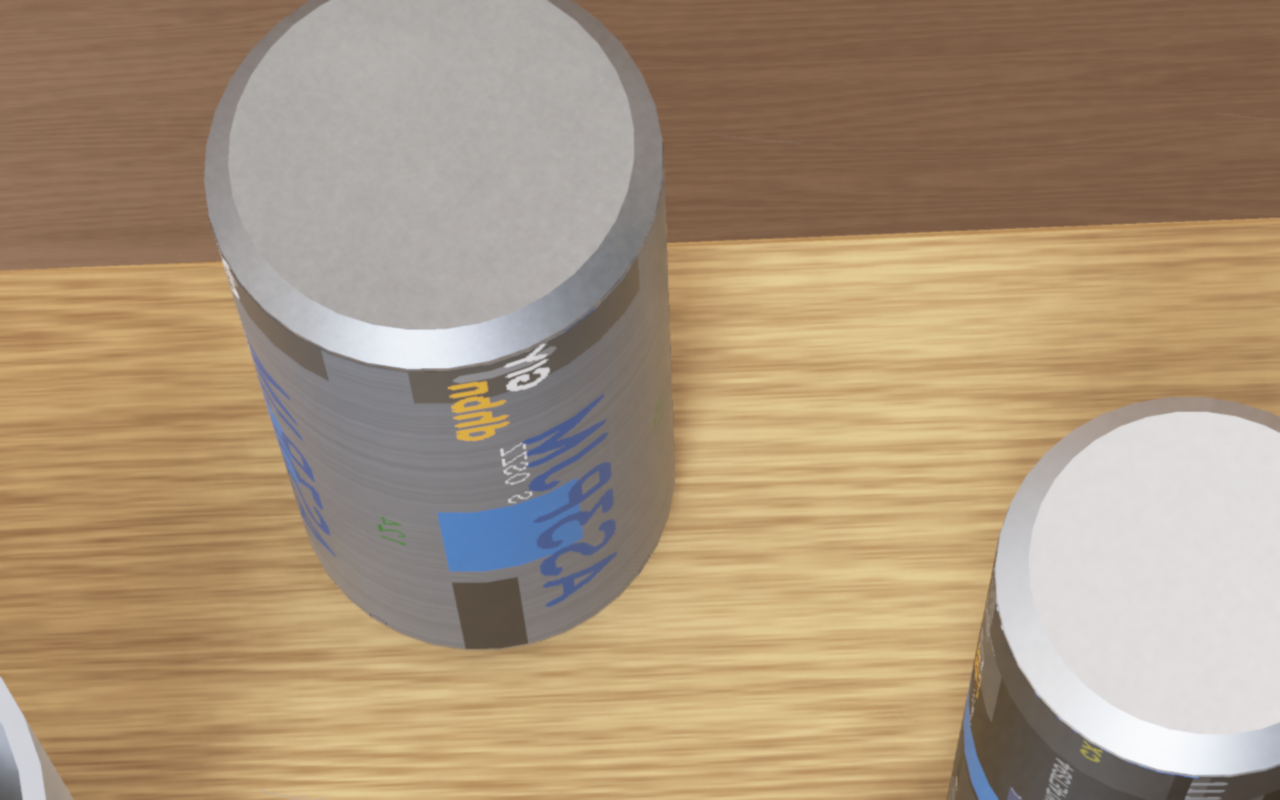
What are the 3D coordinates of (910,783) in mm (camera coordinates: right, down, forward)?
(46, 65, 555)

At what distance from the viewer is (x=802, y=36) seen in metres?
1.36

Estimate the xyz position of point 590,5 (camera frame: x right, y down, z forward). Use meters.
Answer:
(-0.021, -0.164, 1.369)

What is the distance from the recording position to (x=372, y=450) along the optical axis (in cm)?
48.9

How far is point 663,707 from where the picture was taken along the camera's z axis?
1.843 ft

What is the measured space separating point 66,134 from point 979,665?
0.95 metres

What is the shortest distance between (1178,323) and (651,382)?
0.407 feet

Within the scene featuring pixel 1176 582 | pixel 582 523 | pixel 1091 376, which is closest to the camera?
pixel 1176 582

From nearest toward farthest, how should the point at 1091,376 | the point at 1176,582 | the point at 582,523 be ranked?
the point at 1176,582, the point at 582,523, the point at 1091,376

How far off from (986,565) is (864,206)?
764 mm

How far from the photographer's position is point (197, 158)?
4.409 ft

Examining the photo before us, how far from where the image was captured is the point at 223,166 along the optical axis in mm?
469

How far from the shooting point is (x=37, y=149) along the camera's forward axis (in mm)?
1347

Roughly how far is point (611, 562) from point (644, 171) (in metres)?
0.10

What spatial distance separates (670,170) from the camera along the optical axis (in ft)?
4.38

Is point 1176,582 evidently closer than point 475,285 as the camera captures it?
Yes

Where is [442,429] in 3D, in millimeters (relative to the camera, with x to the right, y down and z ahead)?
(-29, 4, 478)

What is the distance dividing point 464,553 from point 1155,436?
131mm

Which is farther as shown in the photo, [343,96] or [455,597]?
[455,597]

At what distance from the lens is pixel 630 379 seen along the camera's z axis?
0.50 meters

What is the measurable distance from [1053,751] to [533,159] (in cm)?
11.1

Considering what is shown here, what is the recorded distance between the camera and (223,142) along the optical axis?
0.47 metres

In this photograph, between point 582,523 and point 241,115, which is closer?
point 241,115
